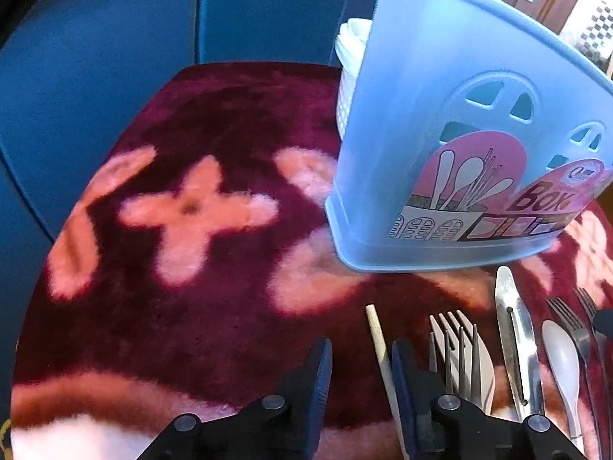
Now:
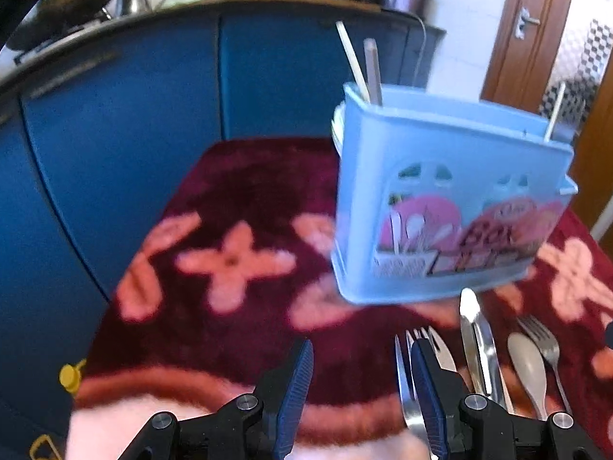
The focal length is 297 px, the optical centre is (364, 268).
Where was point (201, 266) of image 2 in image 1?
[150, 216]
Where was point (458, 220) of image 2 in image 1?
[520, 174]
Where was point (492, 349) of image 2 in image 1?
[532, 343]
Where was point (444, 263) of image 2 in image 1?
[483, 228]
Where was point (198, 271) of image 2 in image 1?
[146, 223]
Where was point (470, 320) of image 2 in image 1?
[507, 303]
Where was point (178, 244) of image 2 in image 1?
[124, 186]
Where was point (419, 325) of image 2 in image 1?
[446, 308]
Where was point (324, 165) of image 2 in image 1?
[317, 93]
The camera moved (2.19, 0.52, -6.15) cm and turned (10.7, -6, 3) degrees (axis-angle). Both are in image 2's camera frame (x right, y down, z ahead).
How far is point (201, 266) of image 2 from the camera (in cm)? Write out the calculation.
Match in image 1: (150, 216)
Lens distortion: too large to triangulate
Depth by eye ≈ 21.8 cm
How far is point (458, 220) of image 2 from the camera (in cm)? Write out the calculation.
Match in image 1: (520, 174)
Lens distortion: too large to triangulate
Depth by eye ≈ 17.2 cm
